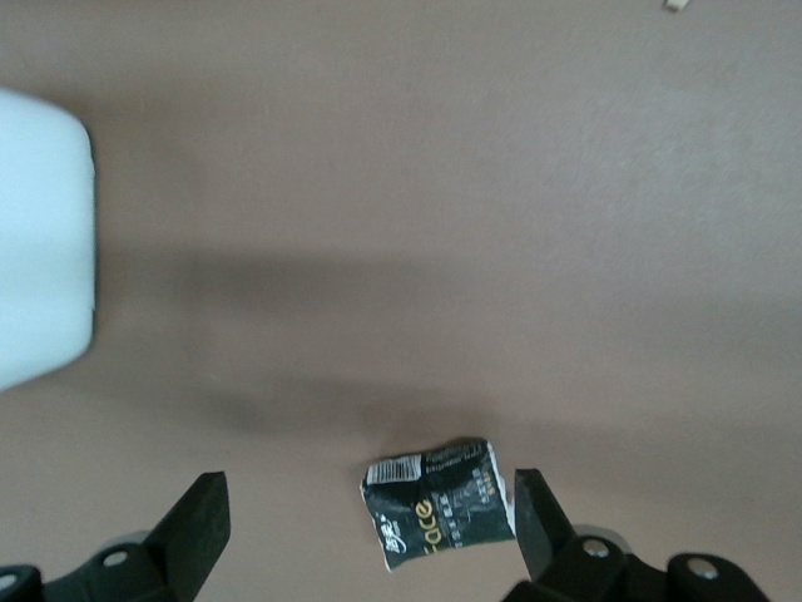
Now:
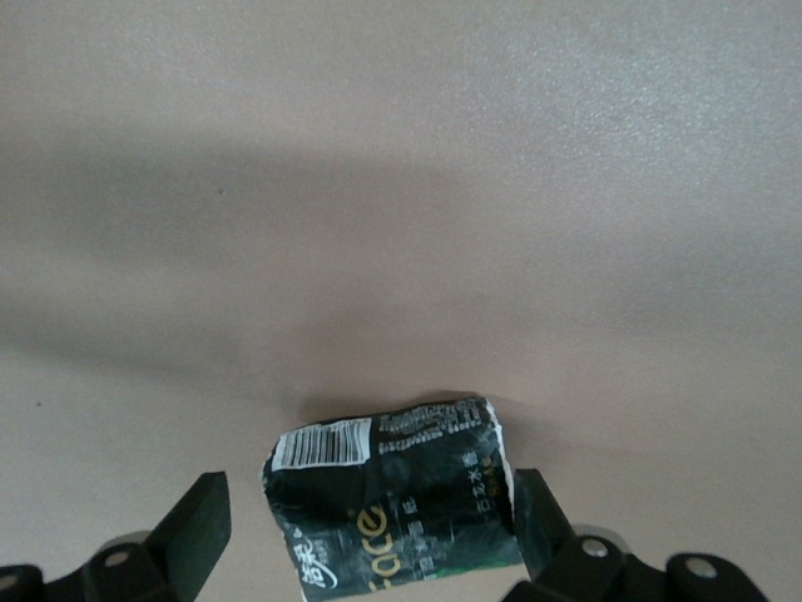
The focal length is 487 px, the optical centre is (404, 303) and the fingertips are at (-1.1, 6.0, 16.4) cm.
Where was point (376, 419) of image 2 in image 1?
[424, 455]
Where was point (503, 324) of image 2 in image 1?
[493, 396]
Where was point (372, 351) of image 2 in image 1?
[420, 415]
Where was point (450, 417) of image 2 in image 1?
[465, 450]
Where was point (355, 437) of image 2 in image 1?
[412, 465]
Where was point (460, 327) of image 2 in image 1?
[469, 399]
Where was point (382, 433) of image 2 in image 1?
[428, 461]
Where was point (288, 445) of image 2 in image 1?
[374, 471]
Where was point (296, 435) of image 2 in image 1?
[378, 465]
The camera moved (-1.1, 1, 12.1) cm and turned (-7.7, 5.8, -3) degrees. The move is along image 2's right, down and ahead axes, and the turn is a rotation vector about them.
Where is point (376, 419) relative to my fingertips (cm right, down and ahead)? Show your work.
Same point in image 1: (424, 455)
Lens distortion: small
Corrected for the turn = (424, 455) rotated by (7.7, -5.8, 3) degrees = (369, 385)
Disparity in y = 385 − 419 = -34 px
Pixels from centre = 385 − 303 = 82 px
Depth = (focal length × move down − pixels from centre × move ahead) ÷ disparity = (487 × 1 − 82 × 12.1) ÷ (-34) = (487 − 992.2) ÷ (-34) = -505.2 ÷ (-34) = 14.9 cm
Right of the camera = (x − centre x) × depth ÷ focal length = (376 − 404) × 14.9 ÷ 487 = -0.9 cm
Down from the camera = (y − centre y) × depth ÷ focal length = (419 − 303) × 14.9 ÷ 487 = 3.5 cm
Offset = (right, down, depth) − fingertips = (-0.9, 3.5, 14.9) − (-1.1, 6.0, 16.4) = (0.2, -2.5, -1.5) cm
Between the fingers? no
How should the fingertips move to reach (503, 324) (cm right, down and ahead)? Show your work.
Same point in image 1: (493, 396)
Lens distortion: small
Corrected for the turn = (493, 396) rotated by (7.7, -5.8, 3) degrees = (439, 332)
Disparity in x = 439 − 503 = -64 px
Pixels from centre = 439 − 404 = 35 px
Depth = (focal length × move right − pixels from centre × move ahead) ÷ disparity = (487 × (-1.1) − 35 × 12.1) ÷ (-64) = (-535.7 − 423.5) ÷ (-64) = -959.2 ÷ (-64) = 15.0 cm
Right of the camera = (x − centre x) × depth ÷ focal length = (503 − 404) × 15.0 ÷ 487 = 3.0 cm
Down from the camera = (y − centre y) × depth ÷ focal length = (324 − 303) × 15.0 ÷ 487 = 0.6 cm
Offset = (right, down, depth) − fingertips = (3.0, 0.6, 15.0) − (-1.1, 6.0, 16.4) = (4.1, -5.4, -1.4) cm
Between the fingers? no
